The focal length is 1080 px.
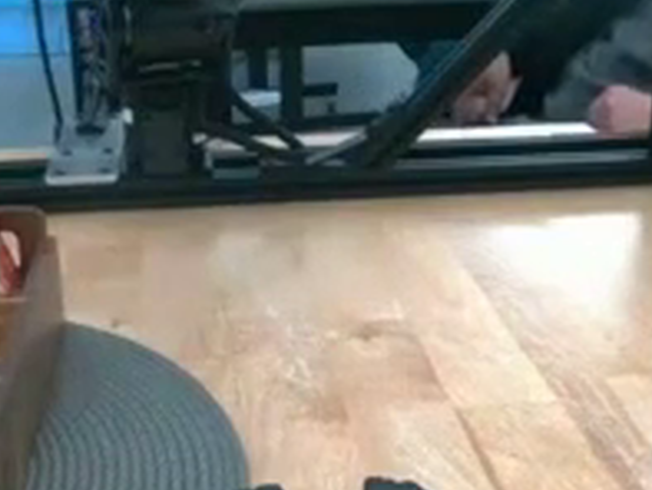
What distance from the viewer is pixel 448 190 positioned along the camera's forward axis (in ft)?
2.534

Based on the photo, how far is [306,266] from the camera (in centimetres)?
64.4

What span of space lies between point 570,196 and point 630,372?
0.869 ft

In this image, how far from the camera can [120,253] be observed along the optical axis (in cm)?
67.1

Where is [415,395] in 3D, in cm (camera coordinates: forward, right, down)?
(49.6, 4.0, 7.0)

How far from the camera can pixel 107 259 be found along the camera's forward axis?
65.9 cm

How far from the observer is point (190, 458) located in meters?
0.441

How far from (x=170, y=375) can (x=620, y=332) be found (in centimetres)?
22.9

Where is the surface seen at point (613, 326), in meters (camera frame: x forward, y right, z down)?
(0.567, 0.146, 0.043)

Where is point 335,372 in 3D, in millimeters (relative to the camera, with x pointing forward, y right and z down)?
(518, 4, 62)

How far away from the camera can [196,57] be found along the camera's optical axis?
2.382ft

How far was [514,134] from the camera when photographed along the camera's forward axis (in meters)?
0.838

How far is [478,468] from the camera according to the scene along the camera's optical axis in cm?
43.8

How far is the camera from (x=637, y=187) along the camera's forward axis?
0.788 metres
